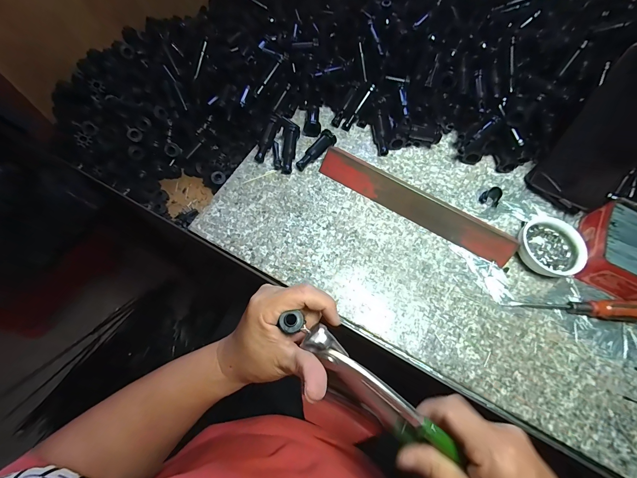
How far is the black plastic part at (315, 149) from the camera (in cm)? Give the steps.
Opposite edges: (332, 133), (297, 169)
Physical size: about 6.9 cm
Size in the image = sqrt((332 - 297)^2 + (169 - 133)^2) = 50 px
Focal length: about 300 px
Distance from the camera = focal length * physical size / size in the image = 300 * 6.9 / 50 = 41.4 cm
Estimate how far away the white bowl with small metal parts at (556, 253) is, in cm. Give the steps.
Opposite edges: (517, 251), (588, 252)
Physical size: about 8.6 cm
Size in the image = sqrt((588 - 517)^2 + (252 - 251)^2) = 71 px
Distance from the camera = focal length * physical size / size in the image = 300 * 8.6 / 71 = 36.3 cm
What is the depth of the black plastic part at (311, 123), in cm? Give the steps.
Opposite edges: (316, 106), (309, 137)
Physical size: about 4.6 cm
Size in the image = sqrt((316 - 309)^2 + (137 - 106)^2) = 32 px
Distance from the camera = focal length * physical size / size in the image = 300 * 4.6 / 32 = 43.1 cm
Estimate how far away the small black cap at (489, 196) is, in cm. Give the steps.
Opposite edges: (499, 187), (490, 206)
Physical size: about 2.7 cm
Size in the image = sqrt((499 - 490)^2 + (206 - 187)^2) = 21 px
Distance from the camera = focal length * physical size / size in the image = 300 * 2.7 / 21 = 38.6 cm
